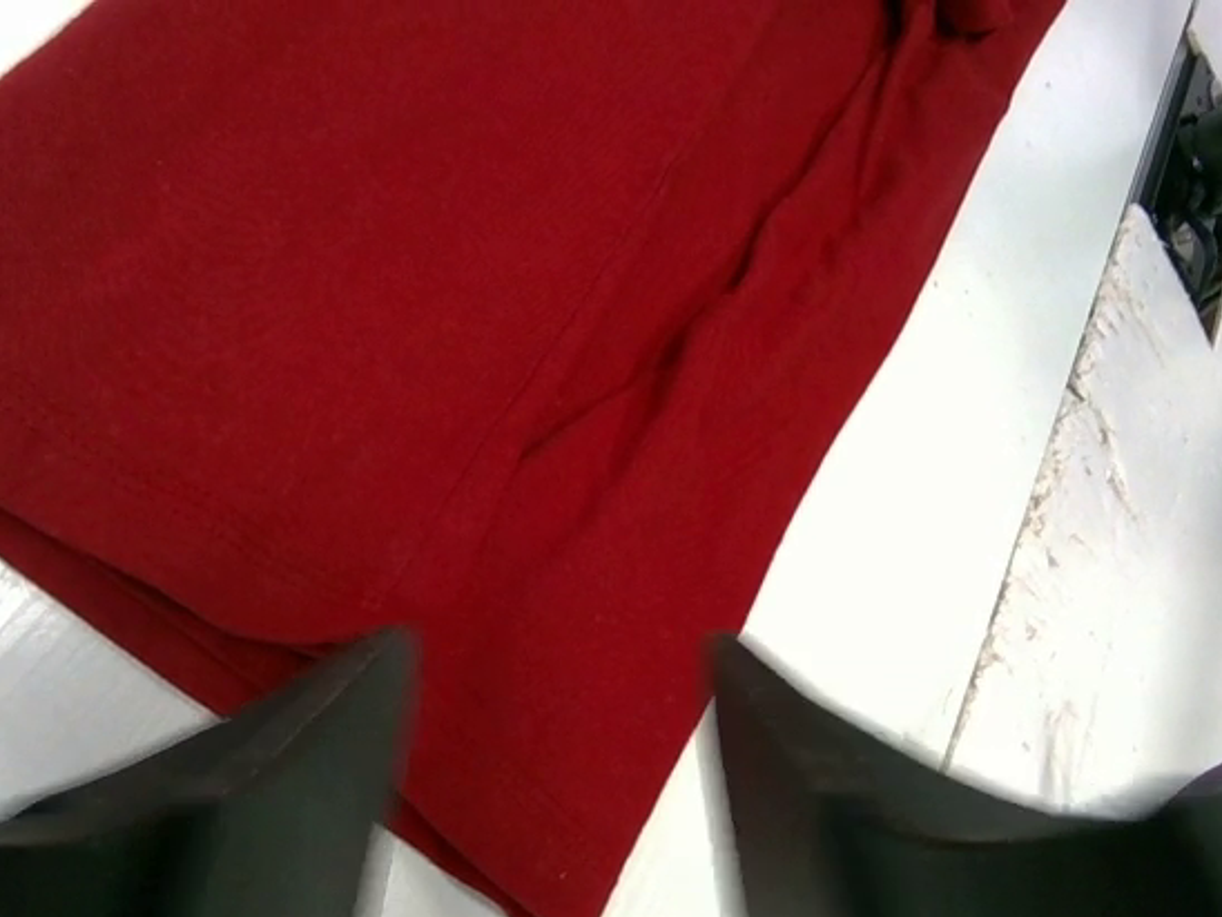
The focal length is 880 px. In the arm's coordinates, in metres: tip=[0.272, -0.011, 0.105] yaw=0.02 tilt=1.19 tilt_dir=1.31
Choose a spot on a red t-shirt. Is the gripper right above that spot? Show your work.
Red t-shirt: pixel (440, 335)
Where the gripper would land: (375, 678)
Gap right in the picture ≈ 0.010 m
Gap up in the picture ≈ 0.093 m
Picture right, in the arm's axes = (cos(yaw), sin(yaw)) = (cos(0.02), sin(0.02)) = (1.000, 0.020)
Picture up, in the arm's axes = (-sin(yaw), cos(yaw)) = (-0.020, 1.000)
Move = gap right · picture right + gap up · picture up = 0.010 · (1.000, 0.020) + 0.093 · (-0.020, 1.000) = (0.008, 0.093) m
Target = tip + move = (0.272, -0.011) + (0.008, 0.093) = (0.280, 0.082) m
Length of the move = √(0.008² + 0.093²) = 0.093 m
Lined up (within 0.02 m)? 0.093 ≥ 0.02, so no
